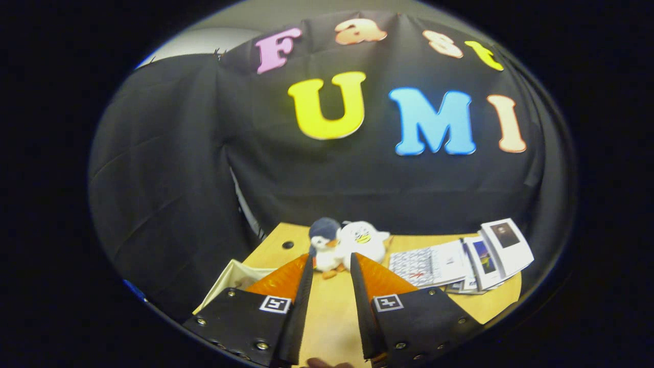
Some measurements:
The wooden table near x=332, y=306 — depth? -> 37.8 cm.
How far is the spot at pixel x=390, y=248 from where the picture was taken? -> 57.8 cm.
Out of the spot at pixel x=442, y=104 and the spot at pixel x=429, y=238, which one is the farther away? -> The spot at pixel x=429, y=238.
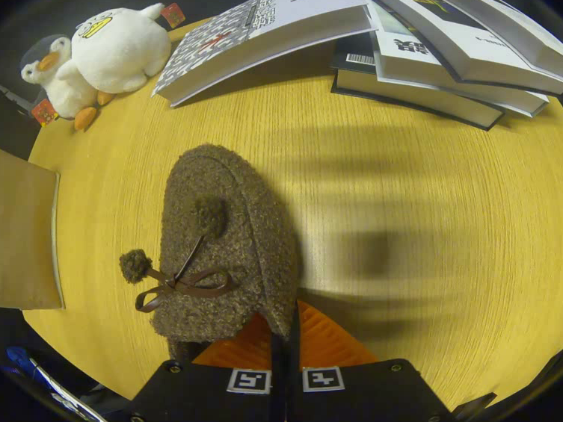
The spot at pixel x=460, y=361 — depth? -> 11.6 cm.
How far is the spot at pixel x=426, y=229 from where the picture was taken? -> 15.4 cm.
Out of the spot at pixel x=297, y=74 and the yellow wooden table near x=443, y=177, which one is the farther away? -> The spot at pixel x=297, y=74.
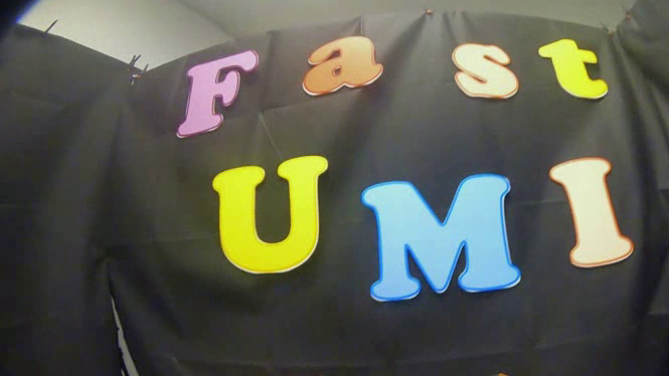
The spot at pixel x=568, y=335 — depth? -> 58.4 cm.
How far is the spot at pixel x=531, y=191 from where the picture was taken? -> 72.2 cm.
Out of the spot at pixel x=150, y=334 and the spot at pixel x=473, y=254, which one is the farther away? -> The spot at pixel x=150, y=334.
